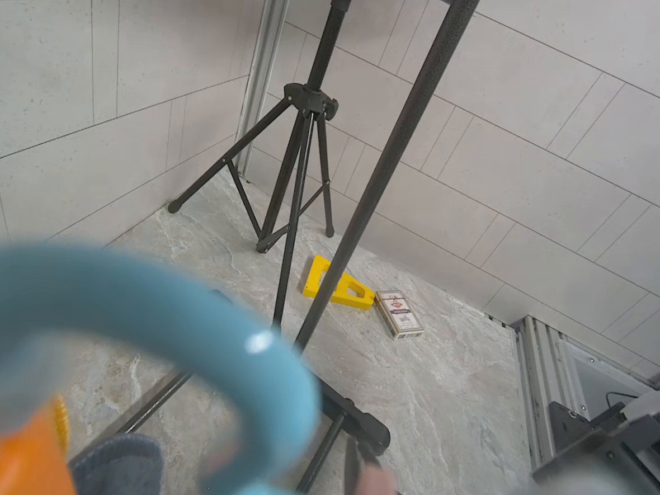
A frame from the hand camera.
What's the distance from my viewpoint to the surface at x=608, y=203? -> 0.700 meters
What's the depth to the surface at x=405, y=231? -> 0.849 meters
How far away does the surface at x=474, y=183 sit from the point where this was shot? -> 0.755 meters
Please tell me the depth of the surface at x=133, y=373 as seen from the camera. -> 0.442 meters
